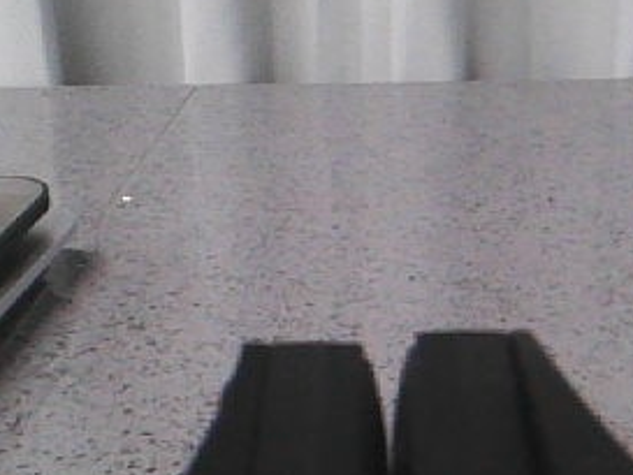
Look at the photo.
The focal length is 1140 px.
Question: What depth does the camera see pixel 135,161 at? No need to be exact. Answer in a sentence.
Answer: It's about 59 cm away.

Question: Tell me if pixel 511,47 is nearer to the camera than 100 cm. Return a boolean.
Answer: true

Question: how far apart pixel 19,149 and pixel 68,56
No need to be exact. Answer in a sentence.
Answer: I'd say 16 cm.

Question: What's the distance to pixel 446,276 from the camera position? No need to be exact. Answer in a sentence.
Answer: Its depth is about 45 cm.

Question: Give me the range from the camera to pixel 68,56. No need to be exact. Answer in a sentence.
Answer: It's 76 cm away.

